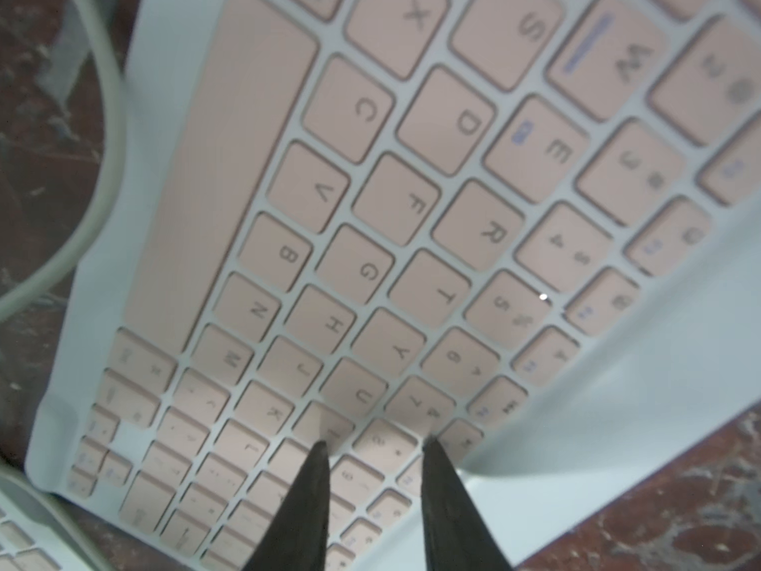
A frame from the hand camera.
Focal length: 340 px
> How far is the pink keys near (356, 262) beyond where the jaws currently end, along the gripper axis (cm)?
0.7
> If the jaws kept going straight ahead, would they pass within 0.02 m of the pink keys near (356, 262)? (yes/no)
no
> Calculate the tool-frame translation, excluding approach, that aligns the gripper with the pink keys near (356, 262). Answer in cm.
0.5 to the left, 5.4 up
